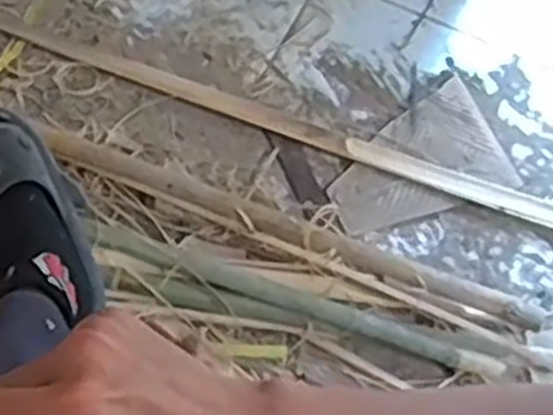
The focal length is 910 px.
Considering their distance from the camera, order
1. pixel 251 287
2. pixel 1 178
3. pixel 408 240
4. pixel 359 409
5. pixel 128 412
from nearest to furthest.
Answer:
pixel 128 412 < pixel 359 409 < pixel 1 178 < pixel 251 287 < pixel 408 240

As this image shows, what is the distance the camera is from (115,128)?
3.865 feet

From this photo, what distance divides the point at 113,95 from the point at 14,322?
1.919 ft

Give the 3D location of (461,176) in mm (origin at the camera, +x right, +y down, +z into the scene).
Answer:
(239, -41, 1233)

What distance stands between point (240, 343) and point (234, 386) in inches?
25.47

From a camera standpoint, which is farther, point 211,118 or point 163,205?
point 211,118

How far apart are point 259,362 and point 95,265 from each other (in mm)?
217

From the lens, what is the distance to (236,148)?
1.21m

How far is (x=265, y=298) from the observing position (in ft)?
3.50

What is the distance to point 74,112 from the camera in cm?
118.6

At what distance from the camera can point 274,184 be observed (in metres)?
1.18

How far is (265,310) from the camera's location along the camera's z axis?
3.508ft

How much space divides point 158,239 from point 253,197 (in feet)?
0.46

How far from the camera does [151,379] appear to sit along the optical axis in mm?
377

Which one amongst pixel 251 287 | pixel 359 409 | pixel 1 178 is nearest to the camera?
pixel 359 409

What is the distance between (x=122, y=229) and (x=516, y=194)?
52.4 centimetres

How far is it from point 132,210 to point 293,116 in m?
0.27

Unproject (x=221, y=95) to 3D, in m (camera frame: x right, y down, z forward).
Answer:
(-0.074, -0.152, 1.229)

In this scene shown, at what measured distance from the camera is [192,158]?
1185mm

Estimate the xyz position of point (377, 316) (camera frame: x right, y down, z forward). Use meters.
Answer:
(0.115, 0.125, 1.090)

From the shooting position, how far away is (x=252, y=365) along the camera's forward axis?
1.05 meters

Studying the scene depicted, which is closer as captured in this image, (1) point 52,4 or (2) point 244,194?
(2) point 244,194

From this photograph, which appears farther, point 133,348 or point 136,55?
point 136,55
